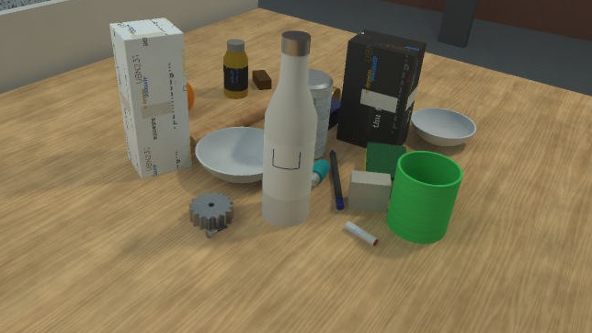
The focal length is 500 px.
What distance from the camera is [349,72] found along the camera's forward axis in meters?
0.735

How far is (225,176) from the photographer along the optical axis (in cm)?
64.7

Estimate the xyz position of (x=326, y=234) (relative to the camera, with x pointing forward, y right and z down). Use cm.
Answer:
(61.0, 3.8, 8.2)

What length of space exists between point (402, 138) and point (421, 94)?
0.228m

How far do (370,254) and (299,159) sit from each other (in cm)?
14.0

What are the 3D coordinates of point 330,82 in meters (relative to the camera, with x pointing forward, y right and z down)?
(0.693, 0.048, -0.117)

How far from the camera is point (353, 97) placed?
29.60 inches

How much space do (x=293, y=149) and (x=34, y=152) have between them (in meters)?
0.406

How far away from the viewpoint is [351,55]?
721 mm

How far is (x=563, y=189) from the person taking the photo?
72.2cm

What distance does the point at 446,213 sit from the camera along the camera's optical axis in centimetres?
58.9

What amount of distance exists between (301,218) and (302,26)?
2.553ft

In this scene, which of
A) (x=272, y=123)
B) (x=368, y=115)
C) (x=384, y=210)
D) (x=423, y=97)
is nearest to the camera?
(x=272, y=123)

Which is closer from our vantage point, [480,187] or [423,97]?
[480,187]

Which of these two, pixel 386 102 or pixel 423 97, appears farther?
pixel 423 97

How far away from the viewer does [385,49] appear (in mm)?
693

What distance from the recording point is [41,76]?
930mm
